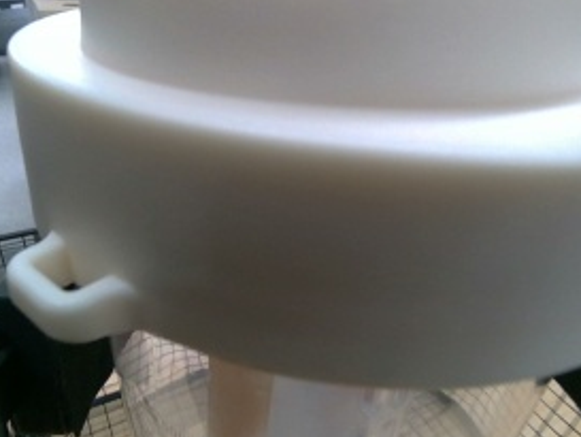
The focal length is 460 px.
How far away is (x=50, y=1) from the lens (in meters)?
1.423

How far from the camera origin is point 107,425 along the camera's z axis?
32.5 centimetres

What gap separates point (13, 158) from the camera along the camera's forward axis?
2.089 m

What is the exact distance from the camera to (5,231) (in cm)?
161.2

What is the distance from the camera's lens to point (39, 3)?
137.4cm
